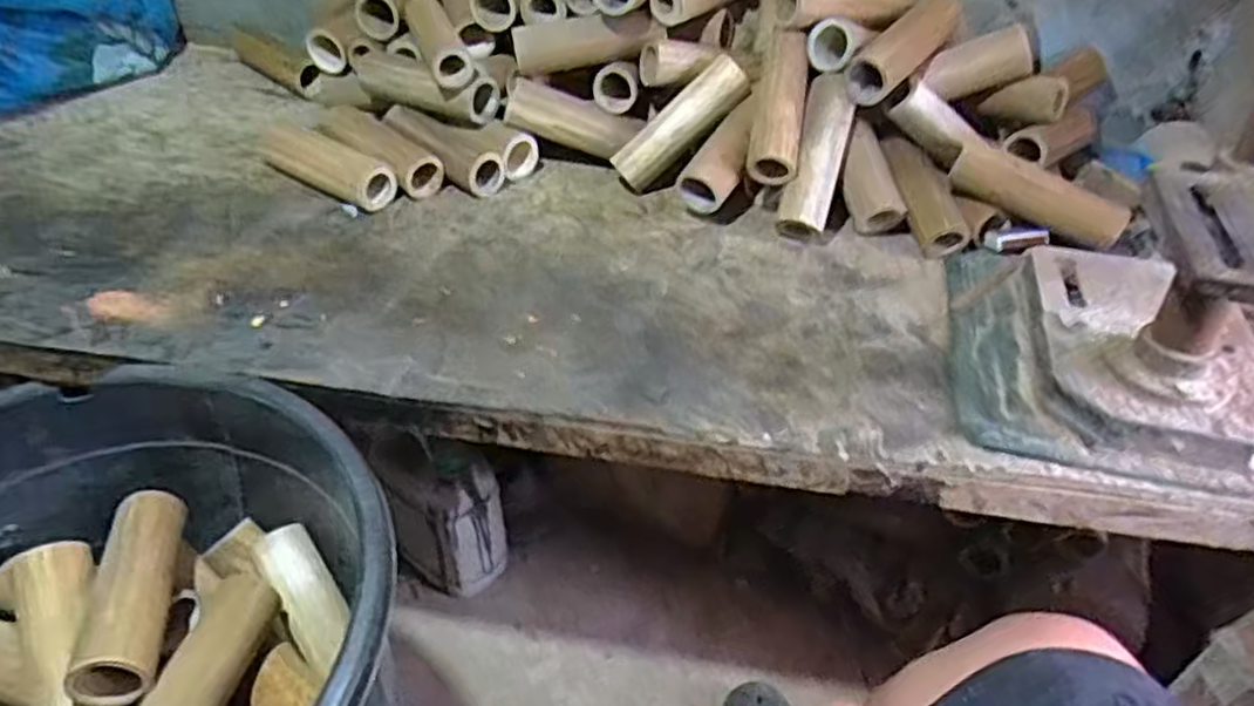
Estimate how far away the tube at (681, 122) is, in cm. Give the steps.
Edge pixels: (622, 180), (746, 65)
Real span ≈ 19.7 cm
Apparent span = sqrt((746 - 622)^2 + (180 - 65)^2) = 169 px
Focal length ≈ 830 px
Distance from the camera = focal length * real span / apparent span = 830 * 19.7 / 169 = 96.8 cm
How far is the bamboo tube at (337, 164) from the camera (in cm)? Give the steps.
Edge pixels: (262, 137), (395, 198)
Real span ≈ 17.0 cm
Apparent span = sqrt((395 - 262)^2 + (198 - 137)^2) = 146 px
Distance from the camera = focal length * real span / apparent span = 830 * 17.0 / 146 = 96.6 cm
